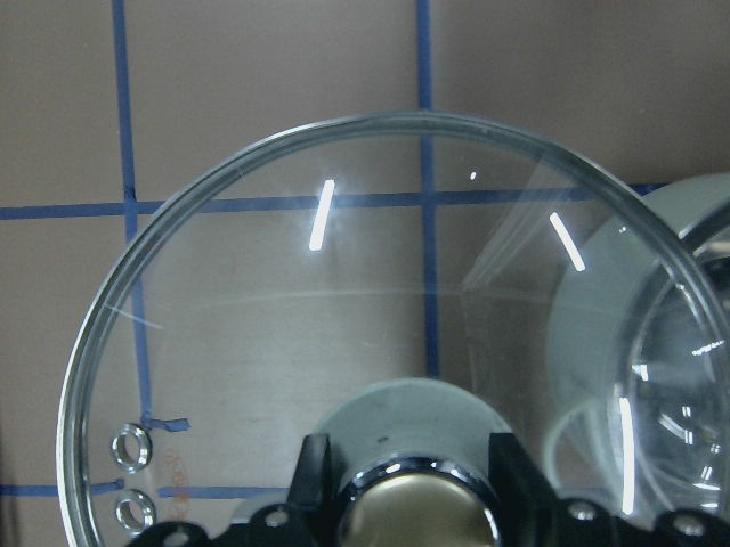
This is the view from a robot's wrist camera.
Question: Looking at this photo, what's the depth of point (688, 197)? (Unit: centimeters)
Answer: 34.7 centimetres

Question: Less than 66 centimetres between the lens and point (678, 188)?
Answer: Yes

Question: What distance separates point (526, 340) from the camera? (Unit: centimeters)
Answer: 40.9 centimetres

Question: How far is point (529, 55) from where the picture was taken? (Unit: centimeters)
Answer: 39.4 centimetres

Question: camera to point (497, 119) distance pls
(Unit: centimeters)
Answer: 39.8 centimetres

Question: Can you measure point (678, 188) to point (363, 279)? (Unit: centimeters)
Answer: 23.5 centimetres

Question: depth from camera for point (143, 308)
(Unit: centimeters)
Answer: 43.1 centimetres

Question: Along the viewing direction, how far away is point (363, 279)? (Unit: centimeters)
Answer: 41.6 centimetres

